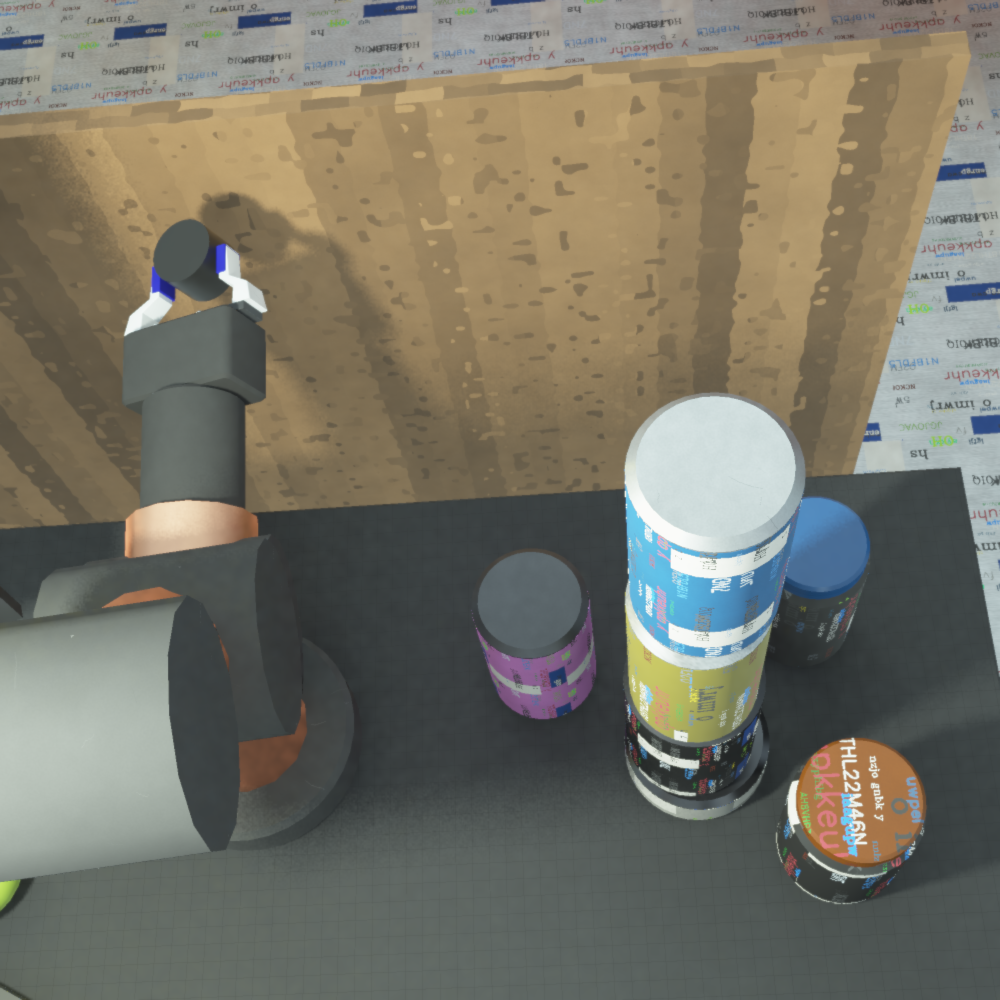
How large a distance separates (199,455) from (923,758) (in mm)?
471

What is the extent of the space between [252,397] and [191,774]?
39.5 centimetres

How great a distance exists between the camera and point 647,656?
2.088ft

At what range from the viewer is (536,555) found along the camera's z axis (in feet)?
2.643

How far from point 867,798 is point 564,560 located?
0.677 feet

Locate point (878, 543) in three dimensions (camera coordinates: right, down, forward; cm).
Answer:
(24.4, 2.8, 91.9)

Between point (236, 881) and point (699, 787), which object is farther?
point (236, 881)

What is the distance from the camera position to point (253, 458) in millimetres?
1348

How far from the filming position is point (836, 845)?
73.4cm

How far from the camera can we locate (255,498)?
142.5 cm

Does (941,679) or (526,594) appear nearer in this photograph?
(526,594)

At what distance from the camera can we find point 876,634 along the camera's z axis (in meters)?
0.893

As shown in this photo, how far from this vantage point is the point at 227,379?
2.849ft

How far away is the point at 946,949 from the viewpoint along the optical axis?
2.655ft

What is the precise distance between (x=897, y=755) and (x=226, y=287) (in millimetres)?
509

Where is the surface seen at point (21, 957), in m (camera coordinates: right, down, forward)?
(-0.288, 0.275, 0.857)

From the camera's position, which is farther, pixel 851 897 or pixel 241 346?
pixel 241 346

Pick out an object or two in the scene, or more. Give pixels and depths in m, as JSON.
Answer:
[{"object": "can", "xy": [536, 632], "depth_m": 0.786}]
